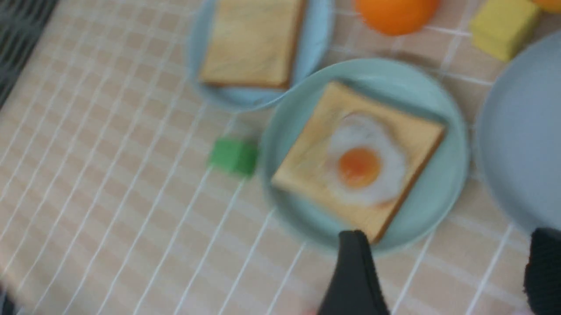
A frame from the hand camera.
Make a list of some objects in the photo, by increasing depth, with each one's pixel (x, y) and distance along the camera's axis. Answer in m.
- yellow block: [500, 29]; 0.300 m
- gray plate: [518, 126]; 0.308 m
- fried egg: [364, 166]; 0.333 m
- light green plate: [402, 86]; 0.355 m
- bread slice: [300, 172]; 0.366 m
- green block: [230, 155]; 0.390 m
- light blue plate: [316, 31]; 0.409 m
- bread slice: [253, 43]; 0.424 m

